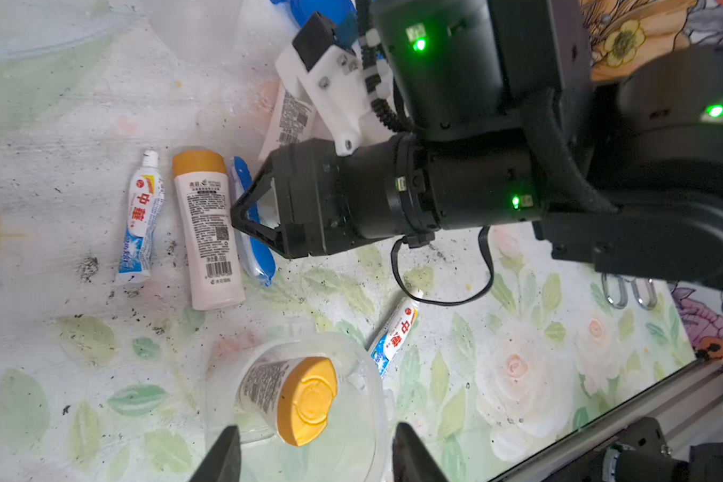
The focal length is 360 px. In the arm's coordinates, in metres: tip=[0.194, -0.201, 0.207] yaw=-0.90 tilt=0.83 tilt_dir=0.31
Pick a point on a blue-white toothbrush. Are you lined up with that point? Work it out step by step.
Blue-white toothbrush: at (260, 262)
Spot straight below the gripper: (225, 389)
Offset right in the image ≈ 0.019 m
Offset up in the image ≈ 0.092 m
Image right, in the arm's axes = (cos(yaw), sin(yaw)) = (cos(-0.90), sin(-0.90)) = (0.622, -0.783)
Image up, in the arm's axes = (-sin(yaw), cos(yaw)) = (0.783, 0.622)
Move = offset right × image right + offset up × image up = 0.019 × (0.622, -0.783) + 0.092 × (0.783, 0.622) = (0.084, 0.042) m
Target = tip + move = (0.194, -0.201) + (0.084, 0.042) = (0.278, -0.159) m
Distance to move = √(0.084² + 0.042²) = 0.094 m
Lined up (within 0.02 m)? 0.094 ≥ 0.02, so no
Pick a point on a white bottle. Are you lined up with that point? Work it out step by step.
White bottle: at (297, 400)
Spot straight below the gripper: (225, 389)
Offset right in the image ≈ 0.019 m
Offset up in the image ≈ 0.003 m
Image right, in the arm's axes = (cos(yaw), sin(yaw)) = (cos(-0.90), sin(-0.90)) = (0.622, -0.783)
Image up, in the arm's axes = (-sin(yaw), cos(yaw)) = (0.783, 0.622)
Move = offset right × image right + offset up × image up = 0.019 × (0.622, -0.783) + 0.003 × (0.783, 0.622) = (0.014, -0.013) m
Target = tip + move = (0.194, -0.201) + (0.014, -0.013) = (0.208, -0.214) m
Distance to move = √(0.014² + (-0.013)²) = 0.019 m
Lined up (within 0.02 m)? 0.019 < 0.02, so yes
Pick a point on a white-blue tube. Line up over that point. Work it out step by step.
White-blue tube: at (396, 336)
Spot straight below the gripper: (225, 389)
Offset right in the image ≈ 0.146 m
Offset up in the image ≈ 0.040 m
Image right, in the arm's axes = (cos(yaw), sin(yaw)) = (cos(-0.90), sin(-0.90)) = (0.622, -0.783)
Image up, in the arm's axes = (-sin(yaw), cos(yaw)) = (0.783, 0.622)
Move = offset right × image right + offset up × image up = 0.146 × (0.622, -0.783) + 0.040 × (0.783, 0.622) = (0.122, -0.089) m
Target = tip + move = (0.194, -0.201) + (0.122, -0.089) = (0.316, -0.290) m
Distance to move = √(0.122² + (-0.089)²) = 0.151 m
Lined up already (within 0.02 m)? 0.151 ≥ 0.02, so no
